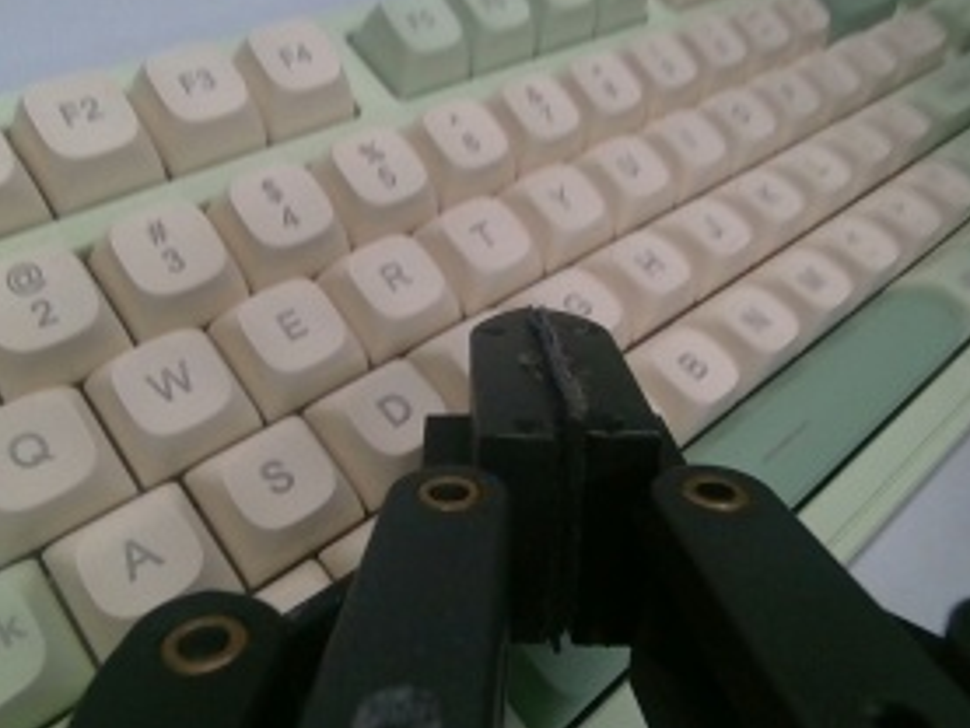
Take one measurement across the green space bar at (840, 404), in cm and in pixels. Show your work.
Physical size ≈ 1.7 cm
Endpoints: (803, 358), (867, 437)
Size in the image = √((867 - 803)² + (437 - 358)²) = 102 px
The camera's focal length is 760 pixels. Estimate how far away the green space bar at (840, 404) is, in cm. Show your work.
Distance = focal length · physical size / size in the image = 760 · 1.7 / 102 = 12.7 cm
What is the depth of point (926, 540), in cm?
15.3
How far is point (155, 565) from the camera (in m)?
0.089
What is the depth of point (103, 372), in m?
0.100
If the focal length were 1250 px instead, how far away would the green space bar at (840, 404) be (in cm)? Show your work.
Distance = focal length · physical size / size in the image = 1250 · 1.7 / 102 = 20.8 cm
